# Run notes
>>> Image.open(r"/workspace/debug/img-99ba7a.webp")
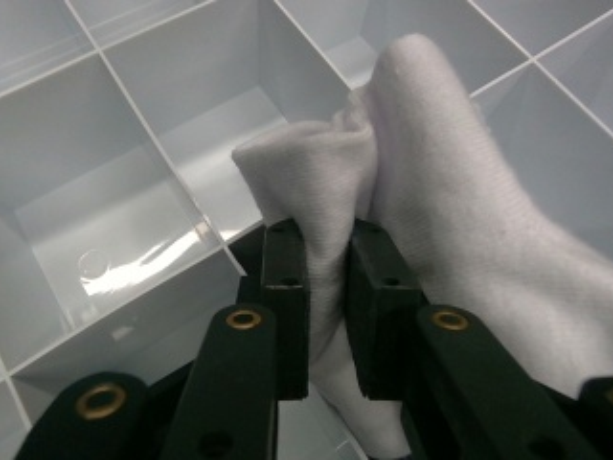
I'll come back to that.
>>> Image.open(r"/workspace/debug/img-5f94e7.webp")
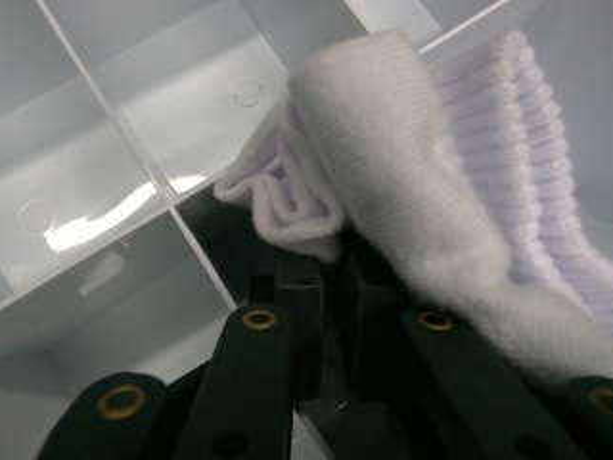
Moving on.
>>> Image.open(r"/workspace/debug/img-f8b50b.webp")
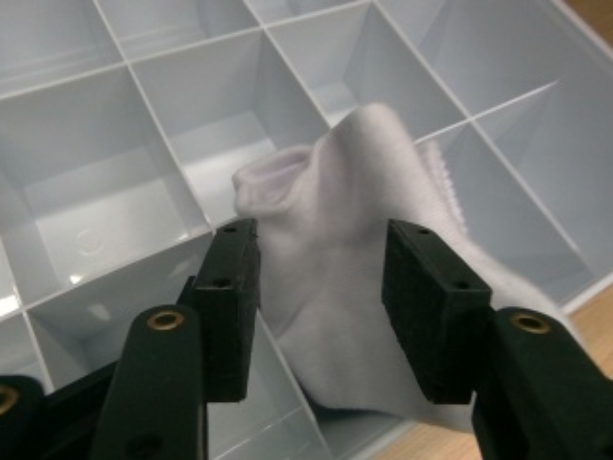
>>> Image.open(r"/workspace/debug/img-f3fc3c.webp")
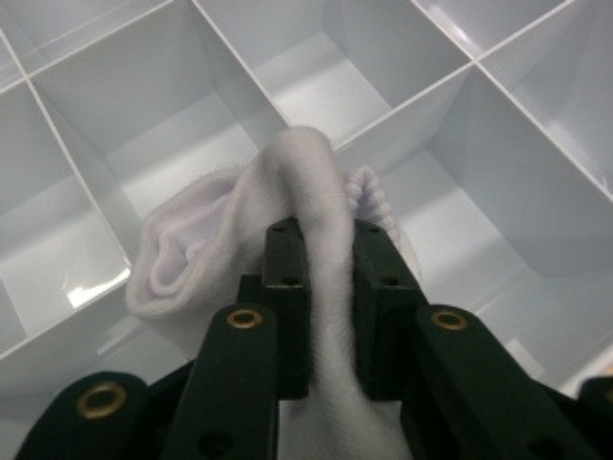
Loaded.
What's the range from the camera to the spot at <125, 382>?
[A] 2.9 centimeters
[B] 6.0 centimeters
B
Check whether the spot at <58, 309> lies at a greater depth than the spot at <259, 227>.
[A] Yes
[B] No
A
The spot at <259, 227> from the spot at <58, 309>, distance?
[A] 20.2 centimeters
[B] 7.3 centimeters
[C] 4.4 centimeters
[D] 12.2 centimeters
A
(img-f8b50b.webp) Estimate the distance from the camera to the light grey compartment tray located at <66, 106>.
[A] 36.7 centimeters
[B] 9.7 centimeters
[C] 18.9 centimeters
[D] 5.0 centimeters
C
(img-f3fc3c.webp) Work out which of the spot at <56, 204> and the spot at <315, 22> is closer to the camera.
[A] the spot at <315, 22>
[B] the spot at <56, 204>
B
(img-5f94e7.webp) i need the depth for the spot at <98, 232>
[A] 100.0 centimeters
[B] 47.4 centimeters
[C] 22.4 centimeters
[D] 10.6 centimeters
C
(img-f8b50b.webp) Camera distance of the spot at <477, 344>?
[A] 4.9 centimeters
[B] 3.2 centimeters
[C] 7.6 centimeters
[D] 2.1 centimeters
C
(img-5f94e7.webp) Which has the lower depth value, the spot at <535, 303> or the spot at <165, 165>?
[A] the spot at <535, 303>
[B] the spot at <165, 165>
A
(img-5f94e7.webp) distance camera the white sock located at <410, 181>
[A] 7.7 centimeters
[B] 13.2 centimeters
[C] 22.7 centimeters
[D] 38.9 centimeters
A
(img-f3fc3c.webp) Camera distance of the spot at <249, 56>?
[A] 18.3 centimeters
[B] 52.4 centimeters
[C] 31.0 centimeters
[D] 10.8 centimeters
C
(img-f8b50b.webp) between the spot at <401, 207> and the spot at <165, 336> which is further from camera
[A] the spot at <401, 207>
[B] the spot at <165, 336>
A
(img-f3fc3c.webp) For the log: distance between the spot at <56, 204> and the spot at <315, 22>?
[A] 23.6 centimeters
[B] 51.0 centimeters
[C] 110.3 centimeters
A
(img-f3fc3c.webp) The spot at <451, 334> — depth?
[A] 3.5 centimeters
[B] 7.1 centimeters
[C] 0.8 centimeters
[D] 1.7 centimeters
B
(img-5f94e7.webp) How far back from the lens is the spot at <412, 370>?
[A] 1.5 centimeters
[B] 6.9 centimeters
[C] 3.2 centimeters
B
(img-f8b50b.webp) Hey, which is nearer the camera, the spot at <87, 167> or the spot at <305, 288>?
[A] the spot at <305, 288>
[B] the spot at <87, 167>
A
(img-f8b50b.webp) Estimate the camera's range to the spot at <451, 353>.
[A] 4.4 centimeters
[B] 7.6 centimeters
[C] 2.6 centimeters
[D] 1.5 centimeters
B
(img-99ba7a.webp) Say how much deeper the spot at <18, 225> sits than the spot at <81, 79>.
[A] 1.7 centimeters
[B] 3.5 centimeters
B
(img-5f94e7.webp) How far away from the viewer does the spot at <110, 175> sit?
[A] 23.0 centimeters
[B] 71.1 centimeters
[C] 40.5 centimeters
A
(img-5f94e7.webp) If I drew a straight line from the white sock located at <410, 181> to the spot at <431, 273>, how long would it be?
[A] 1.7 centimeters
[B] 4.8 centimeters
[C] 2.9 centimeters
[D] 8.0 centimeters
A
